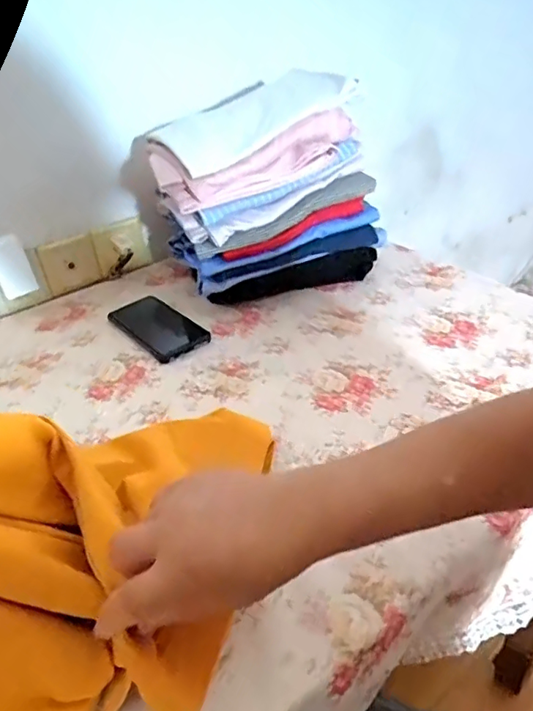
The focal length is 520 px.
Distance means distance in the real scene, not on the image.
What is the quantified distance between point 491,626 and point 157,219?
74.2cm

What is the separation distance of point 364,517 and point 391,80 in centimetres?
84.6

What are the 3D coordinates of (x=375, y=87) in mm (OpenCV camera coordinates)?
(202, -498, 973)

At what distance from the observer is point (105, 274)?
0.85 m

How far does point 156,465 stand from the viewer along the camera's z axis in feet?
1.47

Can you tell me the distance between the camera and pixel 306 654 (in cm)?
36.7

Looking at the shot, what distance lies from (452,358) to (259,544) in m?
0.40

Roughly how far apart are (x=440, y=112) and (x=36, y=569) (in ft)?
3.26

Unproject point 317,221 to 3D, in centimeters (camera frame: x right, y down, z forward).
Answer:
(7.1, -18.7, 73.3)

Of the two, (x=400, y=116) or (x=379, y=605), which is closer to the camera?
(x=379, y=605)

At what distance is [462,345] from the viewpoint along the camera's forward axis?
2.110 feet

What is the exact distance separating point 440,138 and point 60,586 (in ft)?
3.57

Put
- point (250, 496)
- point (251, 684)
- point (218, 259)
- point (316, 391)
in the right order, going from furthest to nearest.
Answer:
point (218, 259) > point (316, 391) > point (251, 684) > point (250, 496)

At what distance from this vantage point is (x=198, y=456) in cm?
46.4

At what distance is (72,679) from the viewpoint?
0.34 m

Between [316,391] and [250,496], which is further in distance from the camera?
[316,391]

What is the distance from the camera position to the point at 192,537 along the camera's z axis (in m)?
0.30

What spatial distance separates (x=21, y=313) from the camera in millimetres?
785

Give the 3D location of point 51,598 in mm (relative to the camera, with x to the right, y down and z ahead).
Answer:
(-138, 156, 337)

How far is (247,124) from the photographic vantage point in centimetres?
68.7

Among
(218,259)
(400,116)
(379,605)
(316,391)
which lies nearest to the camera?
(379,605)

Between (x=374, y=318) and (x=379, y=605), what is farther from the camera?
(x=374, y=318)

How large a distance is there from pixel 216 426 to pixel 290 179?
0.36 m
